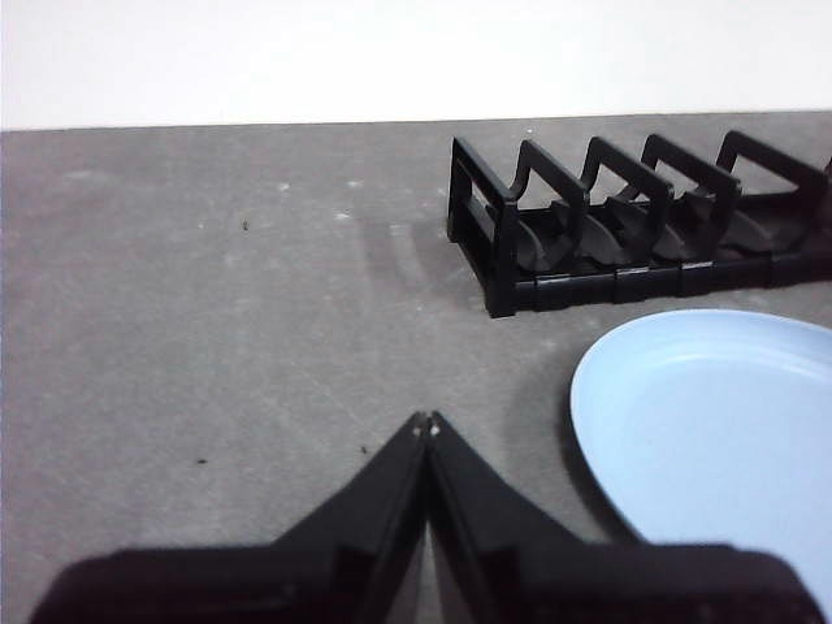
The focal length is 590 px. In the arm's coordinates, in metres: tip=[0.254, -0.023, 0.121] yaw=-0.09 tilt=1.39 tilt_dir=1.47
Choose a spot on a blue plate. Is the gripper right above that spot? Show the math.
Blue plate: at (716, 430)
Spot straight below the gripper: below the image
Gap right in the image ≈ 0.146 m
Gap up in the image ≈ 0.117 m
Image right, in the arm's axes = (cos(yaw), sin(yaw)) = (cos(-0.09), sin(-0.09)) = (0.996, -0.090)
Image up, in the arm's axes = (-sin(yaw), cos(yaw)) = (0.090, 0.996)
Move = gap right * image right + gap up * image up = 0.146 * (0.996, -0.090) + 0.117 * (0.090, 0.996) = (0.156, 0.103) m
New position = tip + move = (0.254, -0.023) + (0.156, 0.103) = (0.410, 0.080) m
Distance to move = sqrt(0.156^2 + 0.103^2) = 0.187 m
Lined up (within 0.02 m)? 0.187 >= 0.02, so no
